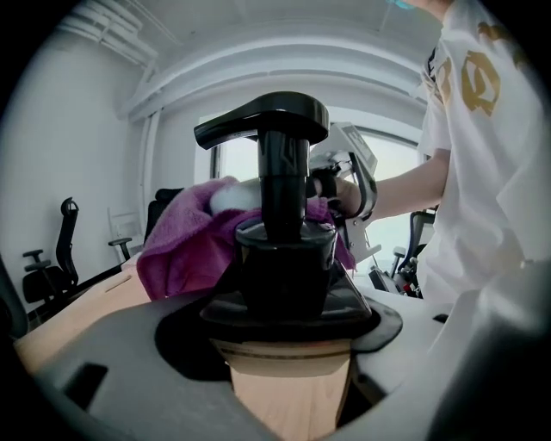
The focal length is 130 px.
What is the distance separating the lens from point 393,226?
4.048ft

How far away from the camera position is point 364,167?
117 millimetres

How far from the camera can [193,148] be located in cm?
109.4

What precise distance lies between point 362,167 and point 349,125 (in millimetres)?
67

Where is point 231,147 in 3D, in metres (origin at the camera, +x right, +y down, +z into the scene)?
(-0.580, -0.870, 1.369)

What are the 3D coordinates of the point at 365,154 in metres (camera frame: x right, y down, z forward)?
(0.101, -0.079, 0.129)

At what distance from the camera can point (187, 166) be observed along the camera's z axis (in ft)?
3.743

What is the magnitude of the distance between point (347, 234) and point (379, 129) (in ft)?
5.545

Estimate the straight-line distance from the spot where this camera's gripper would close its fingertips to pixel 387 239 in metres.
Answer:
1.721

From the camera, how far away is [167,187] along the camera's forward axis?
122.0 centimetres

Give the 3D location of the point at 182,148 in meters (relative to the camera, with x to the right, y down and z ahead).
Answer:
(-1.063, -0.787, 1.107)

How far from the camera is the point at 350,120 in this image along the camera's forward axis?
1003 millimetres

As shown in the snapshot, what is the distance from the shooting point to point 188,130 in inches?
41.69

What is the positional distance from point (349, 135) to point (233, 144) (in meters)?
1.605

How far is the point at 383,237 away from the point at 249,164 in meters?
1.765

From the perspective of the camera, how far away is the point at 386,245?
129.1 centimetres

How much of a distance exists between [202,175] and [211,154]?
29.0 cm

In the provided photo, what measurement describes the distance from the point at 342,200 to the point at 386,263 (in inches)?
72.40

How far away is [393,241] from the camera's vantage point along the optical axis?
1.265m
